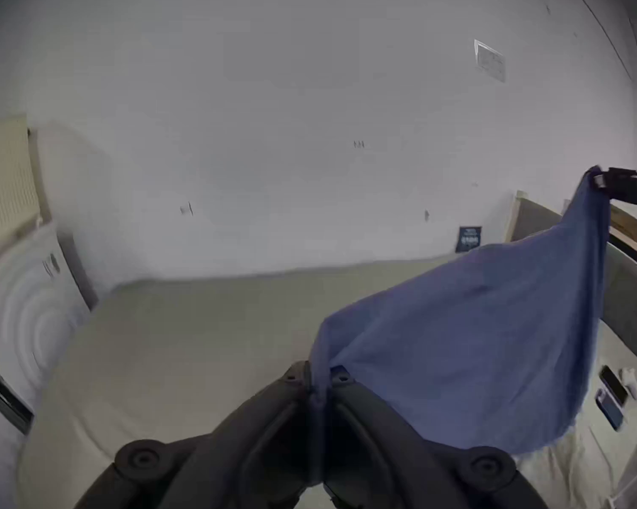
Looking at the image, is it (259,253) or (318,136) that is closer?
(318,136)

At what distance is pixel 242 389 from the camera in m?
0.460

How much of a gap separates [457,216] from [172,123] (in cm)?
125.4

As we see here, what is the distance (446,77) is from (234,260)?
116.6cm

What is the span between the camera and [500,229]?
1122mm

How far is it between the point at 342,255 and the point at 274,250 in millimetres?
279

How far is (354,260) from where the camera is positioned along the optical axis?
1022 mm

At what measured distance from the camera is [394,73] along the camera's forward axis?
0.710 m

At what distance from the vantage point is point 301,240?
3.080 ft

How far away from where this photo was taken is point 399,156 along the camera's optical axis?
0.862 meters

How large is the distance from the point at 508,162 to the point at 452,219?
0.492m

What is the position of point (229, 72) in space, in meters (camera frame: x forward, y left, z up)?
(0.620, 0.292, 0.607)

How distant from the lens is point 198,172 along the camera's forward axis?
0.751 m

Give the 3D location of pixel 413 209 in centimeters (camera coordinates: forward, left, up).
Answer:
(97.2, -40.7, 19.6)

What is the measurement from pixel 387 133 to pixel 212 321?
88.6 centimetres

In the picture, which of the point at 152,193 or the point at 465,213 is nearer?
the point at 152,193

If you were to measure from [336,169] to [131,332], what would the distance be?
889 mm

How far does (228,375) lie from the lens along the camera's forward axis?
0.491 metres

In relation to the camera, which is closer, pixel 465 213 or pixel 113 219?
pixel 113 219

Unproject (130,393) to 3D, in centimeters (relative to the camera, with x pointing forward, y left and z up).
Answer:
(39.7, 45.2, -32.8)

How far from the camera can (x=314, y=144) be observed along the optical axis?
2.596 feet
